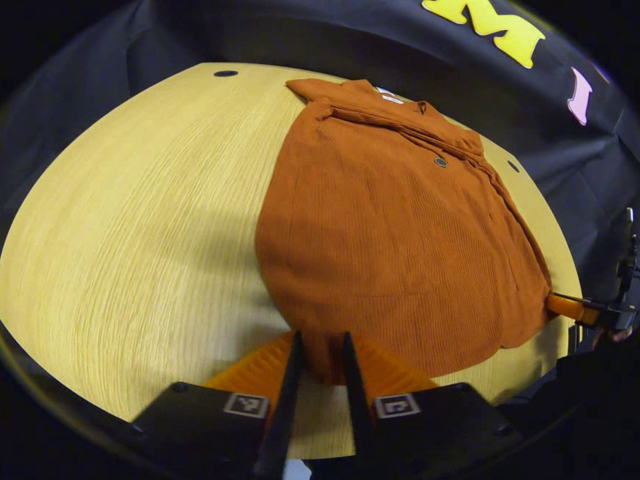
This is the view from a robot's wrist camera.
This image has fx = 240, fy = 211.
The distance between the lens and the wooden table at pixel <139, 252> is 13.7 centimetres.
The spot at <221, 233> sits 16.5 centimetres from the camera.
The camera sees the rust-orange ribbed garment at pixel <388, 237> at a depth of 19.2 centimetres.
